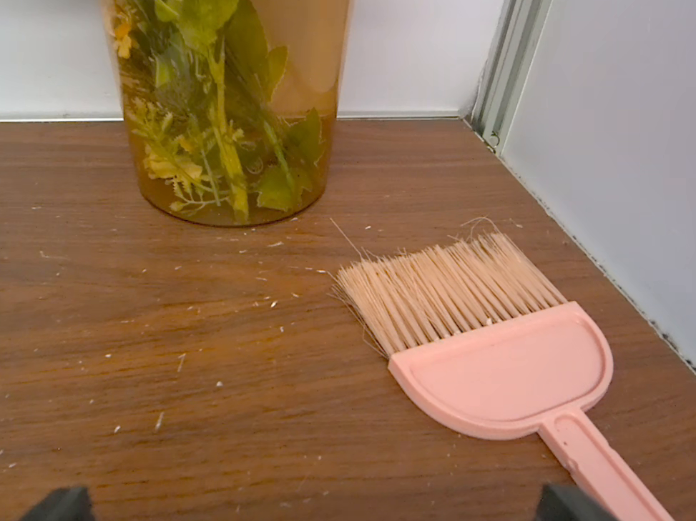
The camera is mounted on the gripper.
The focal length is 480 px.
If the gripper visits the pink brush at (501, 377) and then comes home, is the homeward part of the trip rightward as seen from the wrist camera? No.
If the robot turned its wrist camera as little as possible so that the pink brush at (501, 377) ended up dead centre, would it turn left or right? Right.
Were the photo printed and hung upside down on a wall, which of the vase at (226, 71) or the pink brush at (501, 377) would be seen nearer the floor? The vase.
